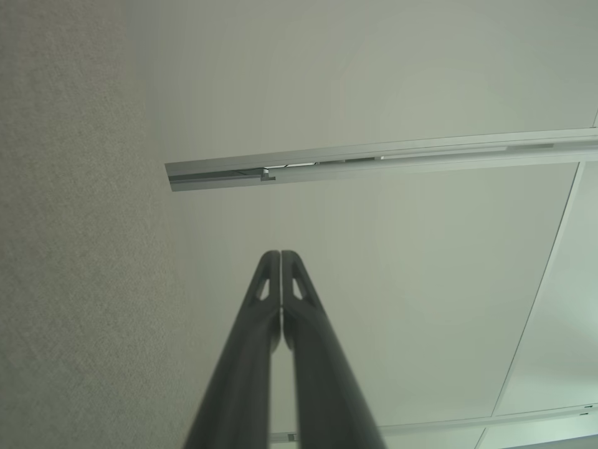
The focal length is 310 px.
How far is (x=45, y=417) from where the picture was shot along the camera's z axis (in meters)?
0.152

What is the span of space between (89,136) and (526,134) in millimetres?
869

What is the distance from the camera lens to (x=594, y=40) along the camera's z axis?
2.162 ft

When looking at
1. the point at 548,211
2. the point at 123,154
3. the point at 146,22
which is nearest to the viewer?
the point at 123,154

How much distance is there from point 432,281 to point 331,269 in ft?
0.971

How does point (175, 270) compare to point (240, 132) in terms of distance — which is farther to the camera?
point (240, 132)

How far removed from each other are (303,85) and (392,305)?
645 millimetres

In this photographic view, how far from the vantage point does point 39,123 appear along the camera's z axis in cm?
17.1

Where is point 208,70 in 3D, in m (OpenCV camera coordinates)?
(-0.181, -0.311, 0.615)

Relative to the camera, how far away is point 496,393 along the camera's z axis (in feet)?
3.621

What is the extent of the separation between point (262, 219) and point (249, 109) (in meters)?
0.259

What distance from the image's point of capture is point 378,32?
2.026ft

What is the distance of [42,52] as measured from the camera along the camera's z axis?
0.178 metres

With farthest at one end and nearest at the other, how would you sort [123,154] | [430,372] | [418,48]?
[430,372] > [418,48] > [123,154]

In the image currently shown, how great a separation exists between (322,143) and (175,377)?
0.550m

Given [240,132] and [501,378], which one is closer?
[240,132]

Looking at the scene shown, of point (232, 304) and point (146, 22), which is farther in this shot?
point (232, 304)

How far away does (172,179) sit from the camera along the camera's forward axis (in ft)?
2.325

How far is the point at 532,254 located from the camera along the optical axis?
863mm

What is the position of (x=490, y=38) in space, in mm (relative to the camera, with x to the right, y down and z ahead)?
(396, -385, 642)

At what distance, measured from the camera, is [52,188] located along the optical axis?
0.177m

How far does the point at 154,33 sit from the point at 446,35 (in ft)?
1.901

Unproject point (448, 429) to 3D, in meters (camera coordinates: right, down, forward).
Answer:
(0.596, 0.815, 1.175)
